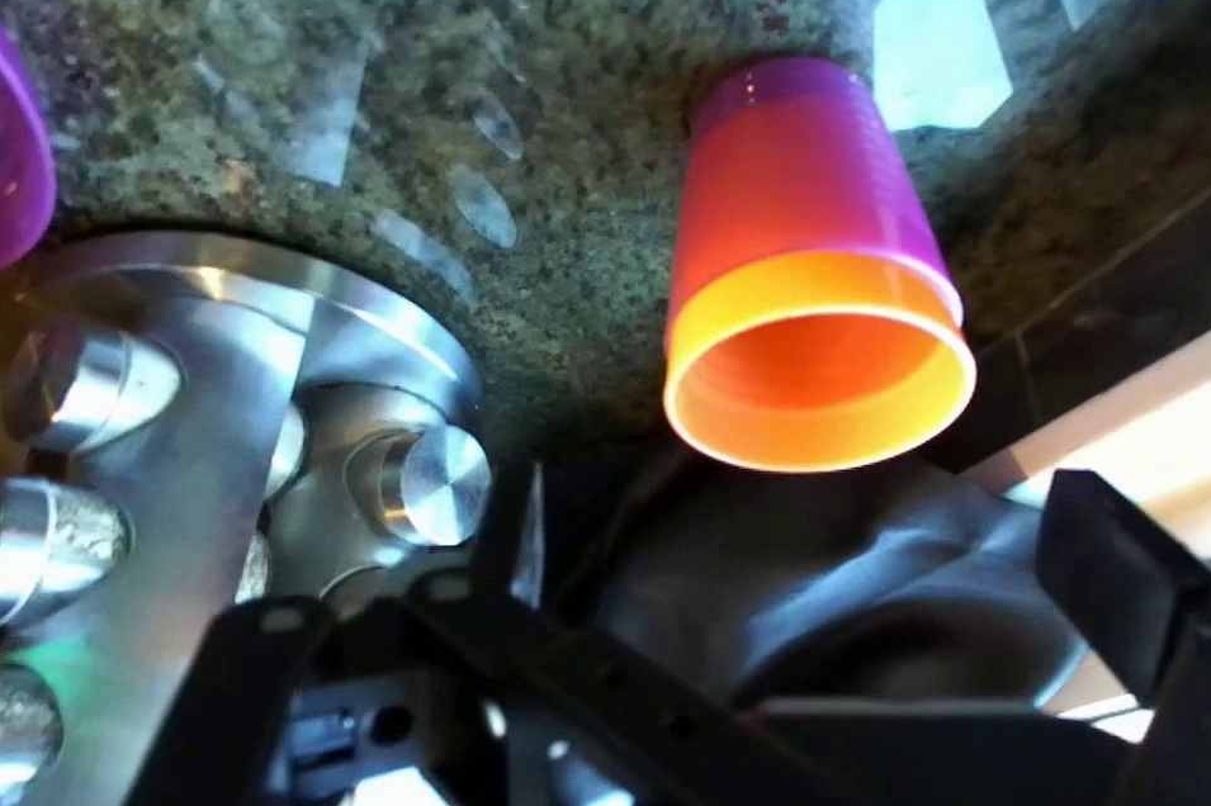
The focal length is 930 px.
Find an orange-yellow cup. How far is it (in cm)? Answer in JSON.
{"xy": [818, 378], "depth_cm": 25.3}
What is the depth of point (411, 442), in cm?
35.2
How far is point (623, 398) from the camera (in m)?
0.428
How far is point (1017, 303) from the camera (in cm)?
36.3
